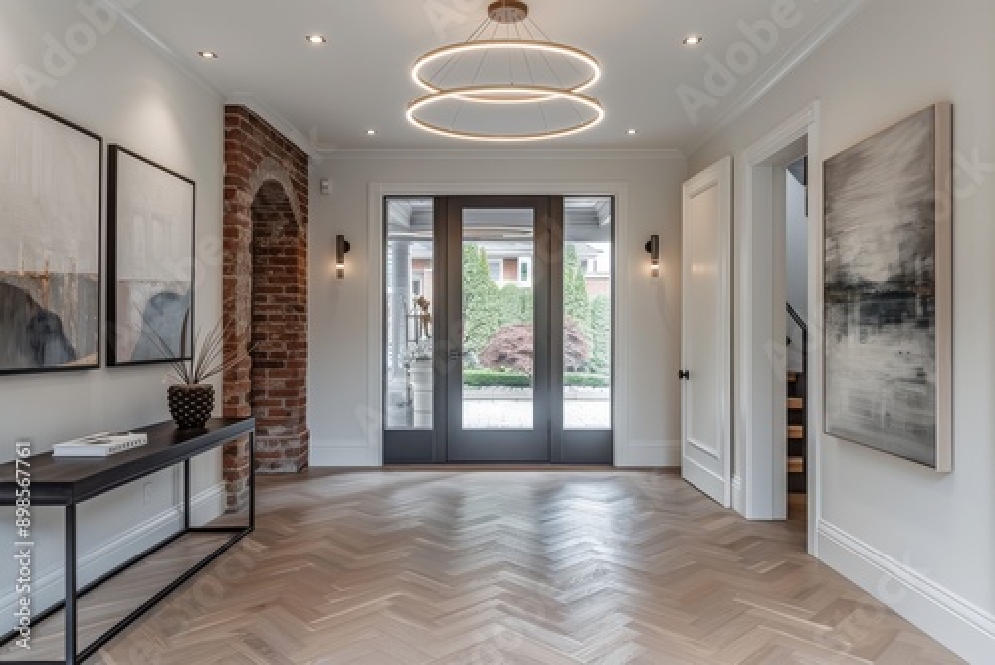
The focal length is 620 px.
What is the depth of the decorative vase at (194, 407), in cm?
330.9
